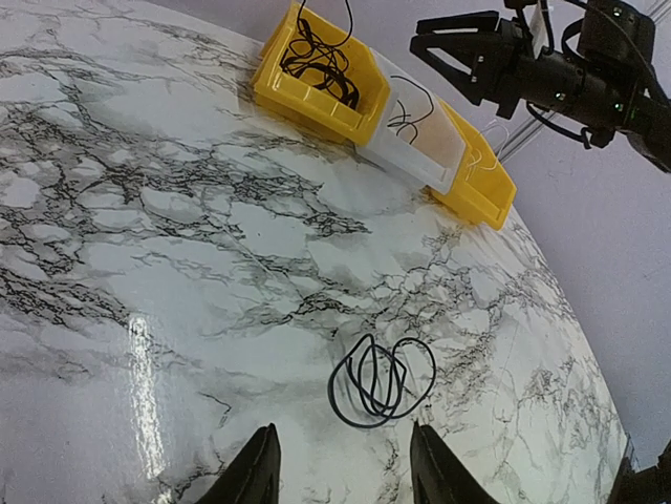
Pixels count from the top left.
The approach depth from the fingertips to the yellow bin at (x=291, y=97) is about 25.7 cm.
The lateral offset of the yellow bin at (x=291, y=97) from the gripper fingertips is 4.6 cm left.
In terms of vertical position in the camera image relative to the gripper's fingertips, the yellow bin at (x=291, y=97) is further up.
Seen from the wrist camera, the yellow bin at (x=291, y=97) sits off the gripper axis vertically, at 9.6 cm up.
